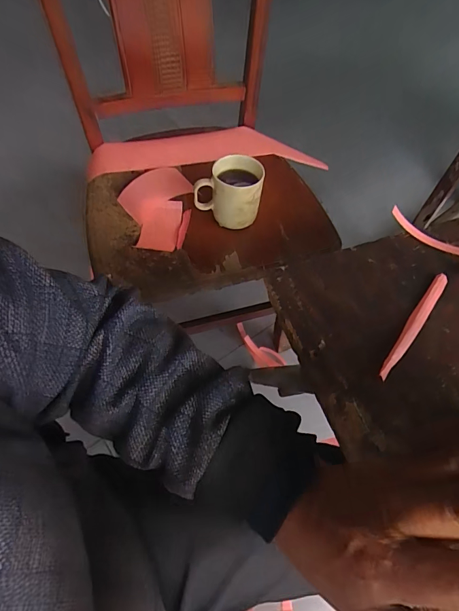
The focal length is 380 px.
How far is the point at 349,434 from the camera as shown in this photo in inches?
13.45

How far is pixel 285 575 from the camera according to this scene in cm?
38.0

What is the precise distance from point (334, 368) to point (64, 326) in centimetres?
24.3

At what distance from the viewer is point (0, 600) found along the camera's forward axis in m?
0.176

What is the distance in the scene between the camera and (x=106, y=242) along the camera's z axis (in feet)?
2.171

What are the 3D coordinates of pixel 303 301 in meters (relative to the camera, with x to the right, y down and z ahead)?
(0.079, -0.004, 0.408)

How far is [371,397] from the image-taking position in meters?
0.355

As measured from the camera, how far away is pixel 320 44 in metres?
0.741

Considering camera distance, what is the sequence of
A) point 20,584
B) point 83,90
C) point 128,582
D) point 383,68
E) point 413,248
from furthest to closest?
point 383,68 → point 83,90 → point 413,248 → point 128,582 → point 20,584

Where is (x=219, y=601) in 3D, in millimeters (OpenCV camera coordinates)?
(-10, 299, 387)

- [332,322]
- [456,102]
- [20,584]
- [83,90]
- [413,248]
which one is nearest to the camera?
[20,584]

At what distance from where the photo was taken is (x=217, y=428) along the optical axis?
0.267 meters

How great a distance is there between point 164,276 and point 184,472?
40.7cm

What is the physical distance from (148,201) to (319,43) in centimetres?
45.1

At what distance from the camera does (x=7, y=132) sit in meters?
1.129

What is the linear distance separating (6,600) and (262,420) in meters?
0.177

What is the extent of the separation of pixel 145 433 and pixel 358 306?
9.72 inches

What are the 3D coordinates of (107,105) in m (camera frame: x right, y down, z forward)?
(-0.253, -0.413, 0.789)

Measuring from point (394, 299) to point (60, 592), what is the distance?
14.74 inches

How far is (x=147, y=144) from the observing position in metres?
0.829

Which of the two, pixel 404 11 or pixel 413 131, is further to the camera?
pixel 413 131

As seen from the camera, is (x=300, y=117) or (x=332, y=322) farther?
(x=300, y=117)

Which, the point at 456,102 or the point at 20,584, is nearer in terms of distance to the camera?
the point at 20,584
